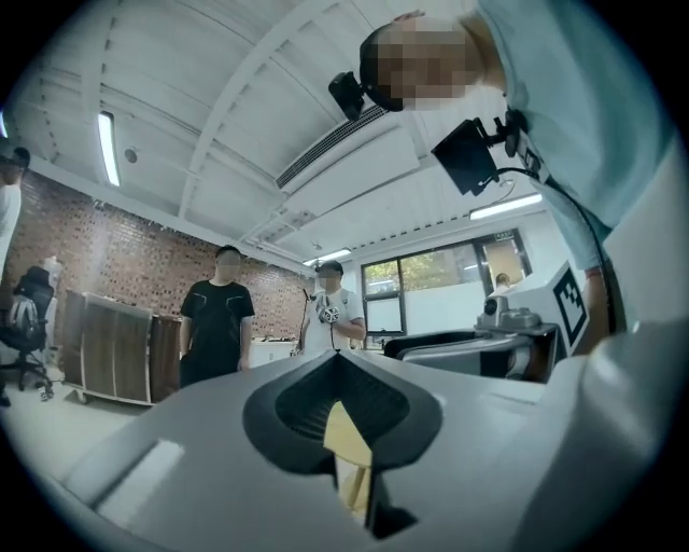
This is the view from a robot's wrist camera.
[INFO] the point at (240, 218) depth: 2.7 meters
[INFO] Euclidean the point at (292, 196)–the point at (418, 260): 2.9 meters
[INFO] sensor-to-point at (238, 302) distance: 1.1 meters
